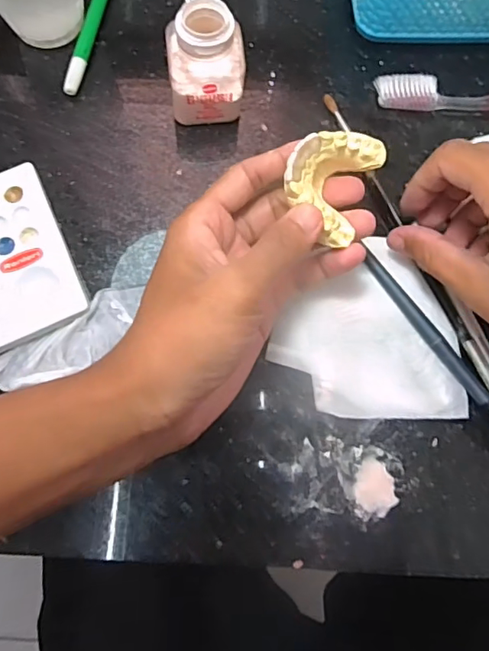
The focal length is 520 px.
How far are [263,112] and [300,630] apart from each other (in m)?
0.48

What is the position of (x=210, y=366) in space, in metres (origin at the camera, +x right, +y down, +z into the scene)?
(-0.014, 0.015, 0.208)

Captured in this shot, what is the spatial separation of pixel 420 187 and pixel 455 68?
0.12 meters

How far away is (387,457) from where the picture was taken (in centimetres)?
27.4

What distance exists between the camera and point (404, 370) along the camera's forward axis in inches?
11.01

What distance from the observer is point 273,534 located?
0.27 meters

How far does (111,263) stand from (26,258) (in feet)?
0.15

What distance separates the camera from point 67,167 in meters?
0.29

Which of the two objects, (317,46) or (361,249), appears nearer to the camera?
(361,249)

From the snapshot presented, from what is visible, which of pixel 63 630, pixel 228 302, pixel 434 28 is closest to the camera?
pixel 228 302

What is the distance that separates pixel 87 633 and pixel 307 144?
487 mm

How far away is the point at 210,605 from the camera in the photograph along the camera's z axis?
21.34 inches

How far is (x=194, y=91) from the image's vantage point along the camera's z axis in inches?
10.66

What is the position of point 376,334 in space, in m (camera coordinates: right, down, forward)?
(0.069, 0.003, 0.283)

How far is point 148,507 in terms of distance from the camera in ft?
0.86

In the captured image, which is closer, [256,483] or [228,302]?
[228,302]

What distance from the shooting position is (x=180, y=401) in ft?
0.69

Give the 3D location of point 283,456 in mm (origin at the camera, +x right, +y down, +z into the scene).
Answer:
(18, 62, 271)

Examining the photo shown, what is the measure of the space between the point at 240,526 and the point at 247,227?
0.14 m

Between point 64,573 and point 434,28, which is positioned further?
point 64,573

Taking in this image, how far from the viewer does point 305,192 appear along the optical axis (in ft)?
0.79

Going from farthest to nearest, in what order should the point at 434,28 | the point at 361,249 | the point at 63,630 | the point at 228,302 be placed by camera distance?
the point at 63,630, the point at 434,28, the point at 361,249, the point at 228,302

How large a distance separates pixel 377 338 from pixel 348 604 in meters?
0.37
